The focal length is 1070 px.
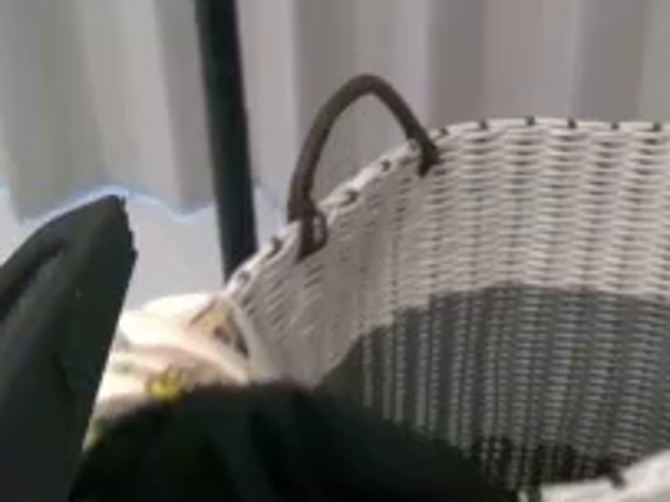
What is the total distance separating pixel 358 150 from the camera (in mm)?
1483

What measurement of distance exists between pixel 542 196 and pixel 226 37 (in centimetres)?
28.5

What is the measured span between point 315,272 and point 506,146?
18.8cm

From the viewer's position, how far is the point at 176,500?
1.289ft

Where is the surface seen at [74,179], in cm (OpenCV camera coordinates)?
(-36.3, -10.0, 156.0)

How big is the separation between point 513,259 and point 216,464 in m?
0.482

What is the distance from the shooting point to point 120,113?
151.7cm

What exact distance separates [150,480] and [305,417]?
6.0 centimetres

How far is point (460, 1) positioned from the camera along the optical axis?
1.346 m

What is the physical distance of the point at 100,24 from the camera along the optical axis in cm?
145.4

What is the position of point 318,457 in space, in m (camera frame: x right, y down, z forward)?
(-0.005, 0.075, 0.392)

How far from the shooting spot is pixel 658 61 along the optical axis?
4.536ft

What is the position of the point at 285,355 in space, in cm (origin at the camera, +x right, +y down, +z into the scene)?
(-2.9, 6.4, 66.3)

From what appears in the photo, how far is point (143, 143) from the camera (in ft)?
4.979

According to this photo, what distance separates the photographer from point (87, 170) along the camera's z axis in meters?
1.569

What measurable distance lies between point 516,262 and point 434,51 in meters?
0.597

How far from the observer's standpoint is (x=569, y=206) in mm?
809
